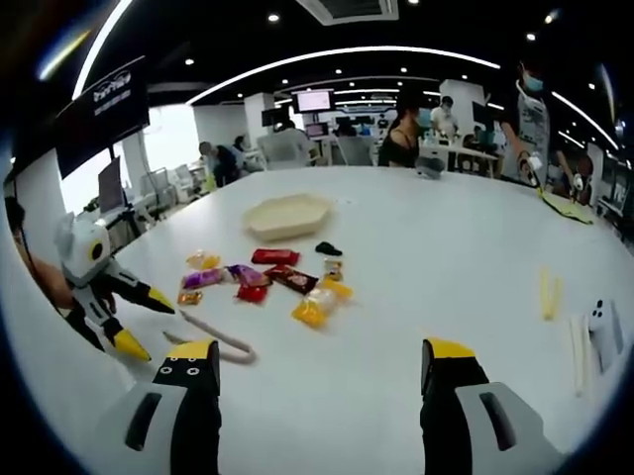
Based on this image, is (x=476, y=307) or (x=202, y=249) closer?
(x=476, y=307)

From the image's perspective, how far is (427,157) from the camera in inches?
29.71

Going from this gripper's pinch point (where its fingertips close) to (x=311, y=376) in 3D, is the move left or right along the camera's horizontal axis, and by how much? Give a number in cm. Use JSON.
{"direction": "left", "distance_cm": 2.0}

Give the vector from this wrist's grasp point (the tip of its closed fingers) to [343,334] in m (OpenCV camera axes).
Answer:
(0.014, 0.044, 0.088)

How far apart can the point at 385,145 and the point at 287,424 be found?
117.6cm

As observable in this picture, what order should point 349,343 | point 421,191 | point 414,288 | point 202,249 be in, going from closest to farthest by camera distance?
point 349,343 → point 414,288 → point 202,249 → point 421,191

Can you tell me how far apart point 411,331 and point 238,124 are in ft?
22.575

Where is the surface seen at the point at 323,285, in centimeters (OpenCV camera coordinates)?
(0.4, 5.3, 27.3)

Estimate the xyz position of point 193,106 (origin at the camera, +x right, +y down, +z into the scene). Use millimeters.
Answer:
(-3356, -3675, 3866)

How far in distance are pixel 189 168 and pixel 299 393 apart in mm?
4914

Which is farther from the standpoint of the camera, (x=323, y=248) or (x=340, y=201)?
(x=340, y=201)

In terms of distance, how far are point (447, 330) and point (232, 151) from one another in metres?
2.995

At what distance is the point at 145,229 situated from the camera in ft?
6.313

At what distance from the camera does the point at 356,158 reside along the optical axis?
4.127 feet

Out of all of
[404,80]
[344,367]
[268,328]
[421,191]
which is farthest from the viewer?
[404,80]

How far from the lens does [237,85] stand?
3984mm

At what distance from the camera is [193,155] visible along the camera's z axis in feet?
14.066

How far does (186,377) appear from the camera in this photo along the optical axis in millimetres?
60

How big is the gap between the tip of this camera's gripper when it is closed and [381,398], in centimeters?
9.5

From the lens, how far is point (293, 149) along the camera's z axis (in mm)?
1846

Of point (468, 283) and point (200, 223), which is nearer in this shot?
point (468, 283)

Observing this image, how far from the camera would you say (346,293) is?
25.4cm

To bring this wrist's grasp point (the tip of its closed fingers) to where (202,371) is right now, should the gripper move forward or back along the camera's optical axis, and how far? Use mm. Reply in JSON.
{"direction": "back", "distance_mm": 60}

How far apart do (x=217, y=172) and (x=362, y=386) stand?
2.909 meters

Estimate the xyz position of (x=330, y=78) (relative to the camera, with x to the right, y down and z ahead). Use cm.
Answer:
(26.2, -452.3, 436.2)

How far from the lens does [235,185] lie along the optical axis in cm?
99.9

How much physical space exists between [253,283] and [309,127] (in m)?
2.941
